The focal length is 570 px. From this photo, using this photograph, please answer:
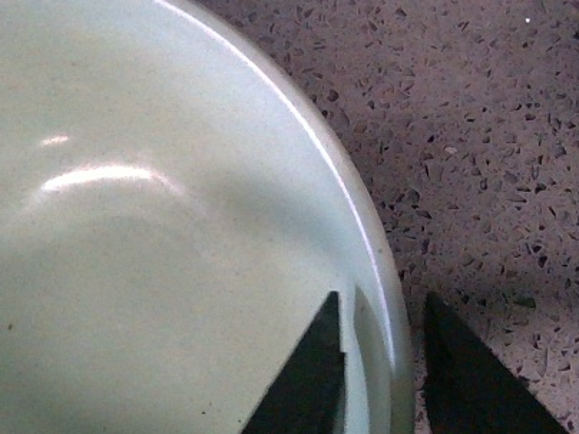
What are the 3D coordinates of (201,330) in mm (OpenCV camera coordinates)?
(-20, 26, 134)

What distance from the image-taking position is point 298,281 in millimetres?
127

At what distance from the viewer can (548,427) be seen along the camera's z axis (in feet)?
0.222

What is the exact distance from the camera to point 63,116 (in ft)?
0.402

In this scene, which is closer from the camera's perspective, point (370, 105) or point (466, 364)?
point (466, 364)

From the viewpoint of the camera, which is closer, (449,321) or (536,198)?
(449,321)

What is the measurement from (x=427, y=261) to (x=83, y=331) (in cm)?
8.1

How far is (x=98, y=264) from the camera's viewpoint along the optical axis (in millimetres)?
137

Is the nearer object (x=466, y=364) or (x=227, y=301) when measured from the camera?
(x=466, y=364)

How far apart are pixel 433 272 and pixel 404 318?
0.184ft

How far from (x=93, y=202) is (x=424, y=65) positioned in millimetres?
84

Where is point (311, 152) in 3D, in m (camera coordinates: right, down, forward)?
(0.003, -0.009, 0.081)

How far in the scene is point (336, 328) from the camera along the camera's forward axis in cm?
8.7

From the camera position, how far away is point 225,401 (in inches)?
5.22

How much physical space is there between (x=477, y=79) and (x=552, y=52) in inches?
0.70

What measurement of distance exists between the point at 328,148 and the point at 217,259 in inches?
2.47

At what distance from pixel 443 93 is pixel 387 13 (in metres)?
0.023

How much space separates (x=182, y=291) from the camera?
13.5 cm

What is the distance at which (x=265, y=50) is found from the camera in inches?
5.33

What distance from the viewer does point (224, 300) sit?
0.436 feet

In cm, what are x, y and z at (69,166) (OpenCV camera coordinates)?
(-5.0, -1.2, 13.3)
